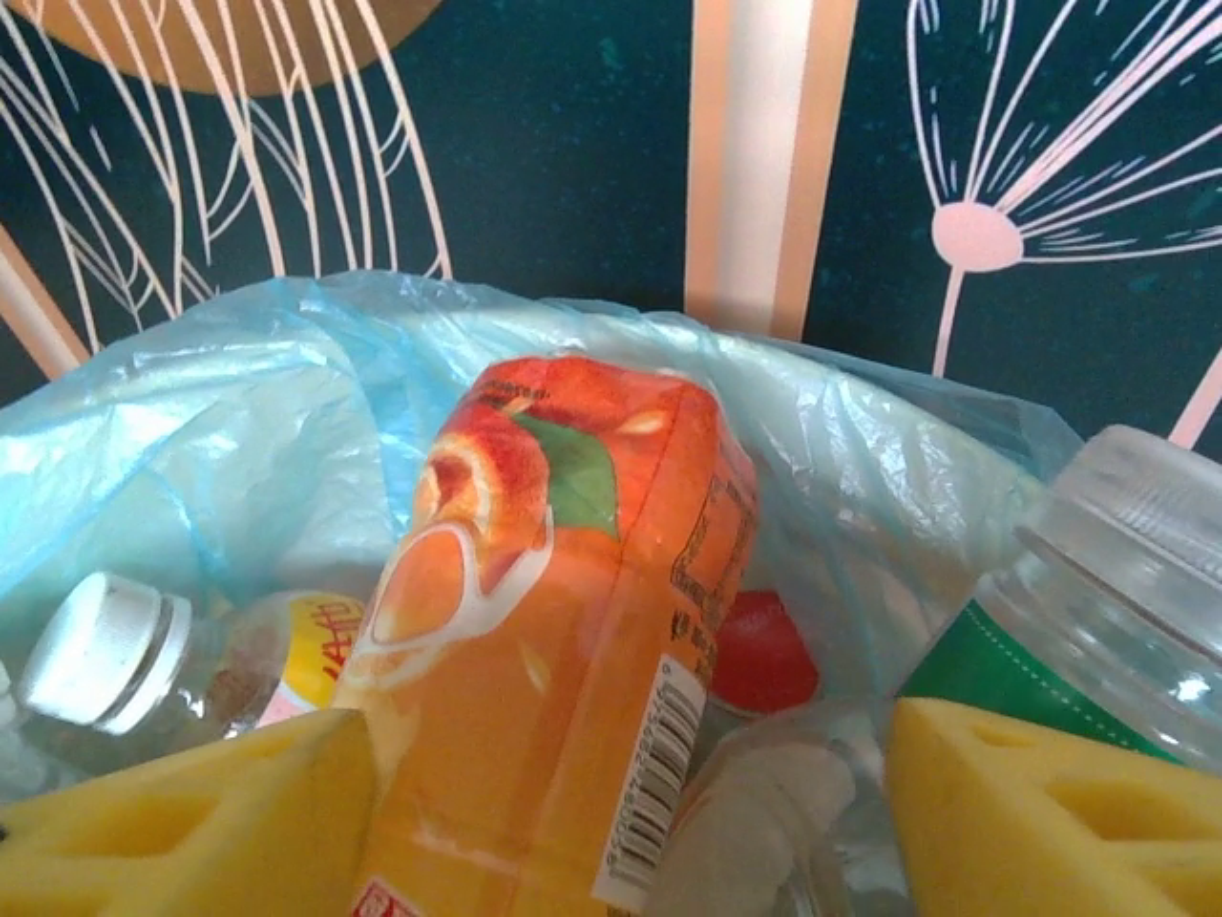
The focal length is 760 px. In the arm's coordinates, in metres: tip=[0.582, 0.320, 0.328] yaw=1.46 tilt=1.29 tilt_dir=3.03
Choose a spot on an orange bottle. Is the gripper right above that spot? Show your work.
Orange bottle: pixel (575, 575)
Where the gripper would land: (627, 746)
Error right in the picture ≈ -0.006 m
Error up in the picture ≈ 0.017 m
Picture right, in the arm's axes = (cos(yaw), sin(yaw)) = (cos(1.46), sin(1.46)) = (0.111, 0.994)
Picture up, in the arm's axes = (-sin(yaw), cos(yaw)) = (-0.994, 0.111)
Move = error right · picture right + error up · picture up = -0.006 · (0.111, 0.994) + 0.017 · (-0.994, 0.111) = (-0.018, -0.004) m
New position = tip + move = (0.582, 0.320) + (-0.018, -0.004) = (0.564, 0.316) m
Distance to move = √((-0.018)² + (-0.004)²) = 0.018 m
Lined up (within 0.02 m)? 0.018 < 0.02, so yes
